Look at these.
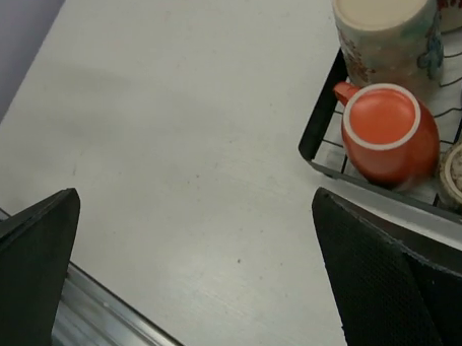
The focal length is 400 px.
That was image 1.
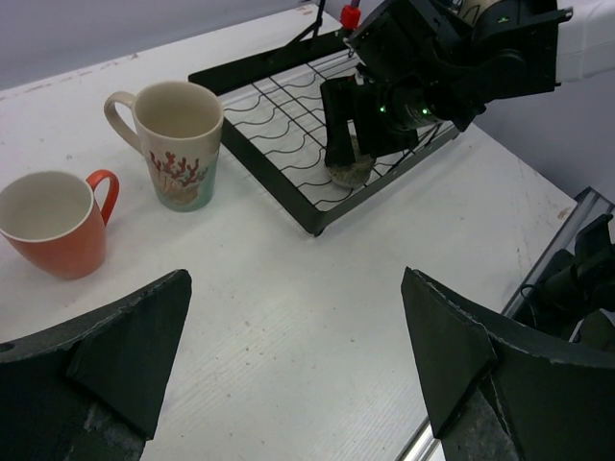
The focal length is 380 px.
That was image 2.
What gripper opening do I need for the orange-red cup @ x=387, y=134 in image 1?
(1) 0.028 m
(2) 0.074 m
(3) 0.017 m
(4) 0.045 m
(2) 0.074 m
